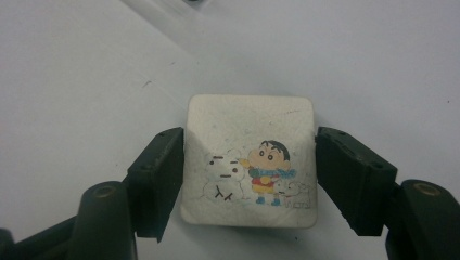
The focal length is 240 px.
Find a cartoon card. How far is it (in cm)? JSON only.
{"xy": [250, 185], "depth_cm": 8.9}
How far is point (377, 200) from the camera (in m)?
0.067
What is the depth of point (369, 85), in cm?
13.3
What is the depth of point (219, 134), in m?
0.096
